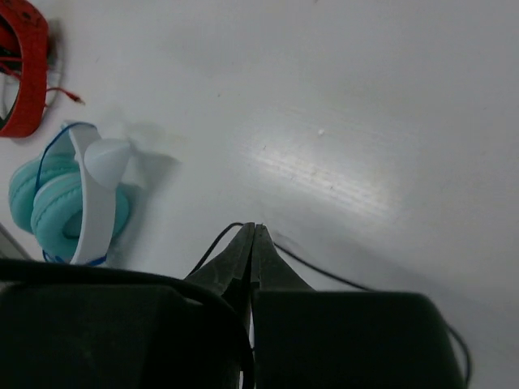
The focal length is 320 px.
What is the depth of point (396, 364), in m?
0.029
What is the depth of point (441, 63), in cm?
20.8
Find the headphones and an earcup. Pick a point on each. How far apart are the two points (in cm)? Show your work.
Headphones: pixel (67, 200), depth ~ 27.8 cm
Earcup: pixel (57, 216), depth ~ 27.7 cm
Gap in the image plane ~ 1.7 cm
Depth gap = 27.8 - 27.7 = 0.1 cm
Total distance = sqrt(gap in the image plane**2 + depth gap**2) = sqrt(1.7**2 + 0.1**2) = 1.7 cm
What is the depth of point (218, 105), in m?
0.293
